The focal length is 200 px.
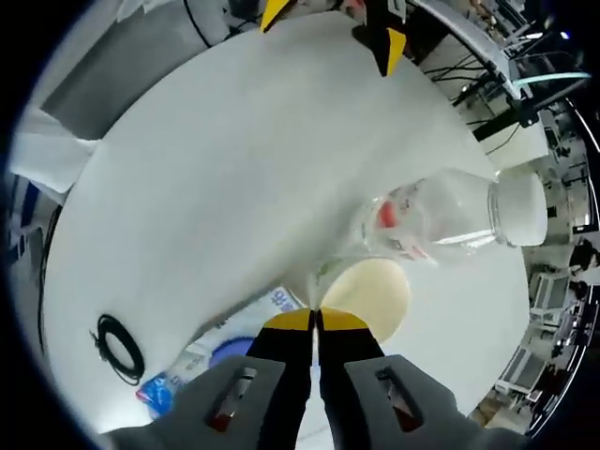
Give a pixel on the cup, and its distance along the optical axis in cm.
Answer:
(372, 292), 11.7 cm

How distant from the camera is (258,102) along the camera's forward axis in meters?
0.203

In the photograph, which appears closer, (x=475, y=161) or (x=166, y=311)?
(x=166, y=311)

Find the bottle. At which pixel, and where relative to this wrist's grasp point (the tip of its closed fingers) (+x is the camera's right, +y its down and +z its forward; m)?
(441, 222), offset (0.055, -0.053, -0.042)

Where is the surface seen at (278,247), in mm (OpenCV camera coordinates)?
(-31, 29, 192)

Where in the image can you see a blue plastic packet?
(216, 359)

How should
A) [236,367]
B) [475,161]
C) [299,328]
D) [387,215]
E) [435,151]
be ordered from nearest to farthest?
[236,367] < [299,328] < [387,215] < [435,151] < [475,161]

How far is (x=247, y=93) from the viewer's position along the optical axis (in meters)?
0.202

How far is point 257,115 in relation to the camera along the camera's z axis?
0.201 meters

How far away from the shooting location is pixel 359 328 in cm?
8.1

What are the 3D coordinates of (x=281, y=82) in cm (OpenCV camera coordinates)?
(-3.8, -17.6, 21.1)

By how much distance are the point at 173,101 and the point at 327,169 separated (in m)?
0.228

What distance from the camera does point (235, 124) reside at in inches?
7.71

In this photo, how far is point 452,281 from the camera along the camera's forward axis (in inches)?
8.95

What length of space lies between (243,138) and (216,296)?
171mm

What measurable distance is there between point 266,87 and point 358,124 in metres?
0.126

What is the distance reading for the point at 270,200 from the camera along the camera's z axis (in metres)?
0.195

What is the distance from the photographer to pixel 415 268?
217 millimetres

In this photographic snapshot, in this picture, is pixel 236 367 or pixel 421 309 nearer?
pixel 236 367

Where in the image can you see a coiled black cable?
(122, 347)

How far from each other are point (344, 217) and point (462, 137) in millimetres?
293
